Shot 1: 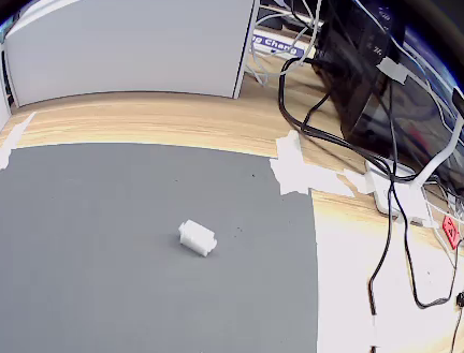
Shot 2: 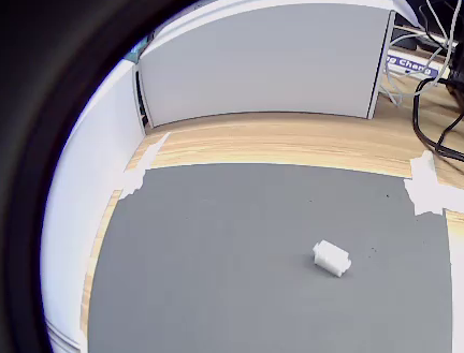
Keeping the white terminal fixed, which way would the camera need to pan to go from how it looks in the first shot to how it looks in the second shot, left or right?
left
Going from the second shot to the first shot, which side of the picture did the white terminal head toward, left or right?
left
